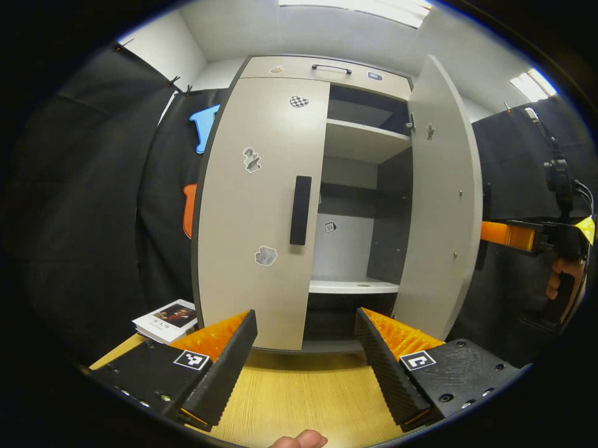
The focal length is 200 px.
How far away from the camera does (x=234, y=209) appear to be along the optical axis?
1.258 feet

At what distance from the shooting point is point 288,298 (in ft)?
1.294

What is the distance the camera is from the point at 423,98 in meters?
0.319

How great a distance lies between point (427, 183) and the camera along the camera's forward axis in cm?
35.3

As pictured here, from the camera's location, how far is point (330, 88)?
1.294 ft

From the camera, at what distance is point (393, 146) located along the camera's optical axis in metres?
0.449

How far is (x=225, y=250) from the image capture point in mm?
387

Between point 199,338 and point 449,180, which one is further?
point 449,180

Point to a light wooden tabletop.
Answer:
[301,392]

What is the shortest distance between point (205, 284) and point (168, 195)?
585 millimetres

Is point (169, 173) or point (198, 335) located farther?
point (169, 173)

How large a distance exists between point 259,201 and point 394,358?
1.189ft

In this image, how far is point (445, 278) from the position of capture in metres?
0.269

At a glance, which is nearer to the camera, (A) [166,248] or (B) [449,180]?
(B) [449,180]

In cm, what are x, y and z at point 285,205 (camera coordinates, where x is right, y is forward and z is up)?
(-2.6, 38.6, 4.1)

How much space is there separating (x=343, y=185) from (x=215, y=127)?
42.1 centimetres

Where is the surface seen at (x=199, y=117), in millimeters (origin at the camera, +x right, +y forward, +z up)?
(-511, 772, 600)

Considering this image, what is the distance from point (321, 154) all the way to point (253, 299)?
0.374 metres

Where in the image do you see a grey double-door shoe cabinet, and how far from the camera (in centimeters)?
[264,206], 38.5 centimeters
